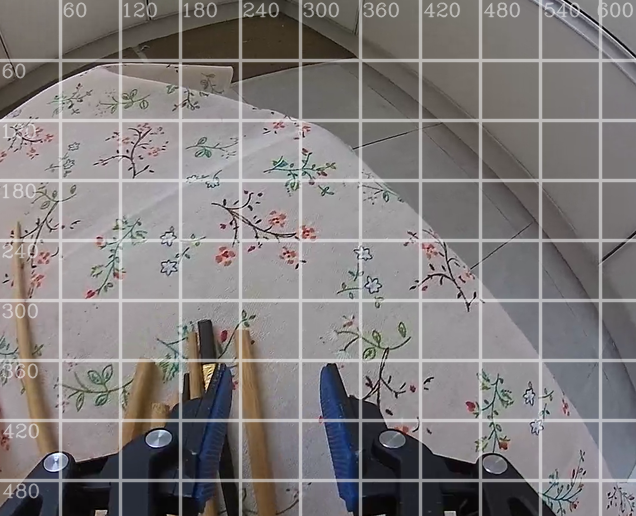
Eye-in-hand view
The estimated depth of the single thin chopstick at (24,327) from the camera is 12.9 cm.
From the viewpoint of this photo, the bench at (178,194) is 18.9 cm away.
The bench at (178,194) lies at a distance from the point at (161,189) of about 1.2 cm.
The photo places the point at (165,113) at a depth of 22.6 cm.
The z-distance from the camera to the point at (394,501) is 5.7 cm.
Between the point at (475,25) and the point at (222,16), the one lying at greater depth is the point at (222,16).
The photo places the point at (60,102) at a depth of 21.1 cm.
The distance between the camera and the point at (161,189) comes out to 19.0 cm.
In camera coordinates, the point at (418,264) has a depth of 18.4 cm.
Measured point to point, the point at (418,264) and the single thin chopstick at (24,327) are 21.7 cm apart.
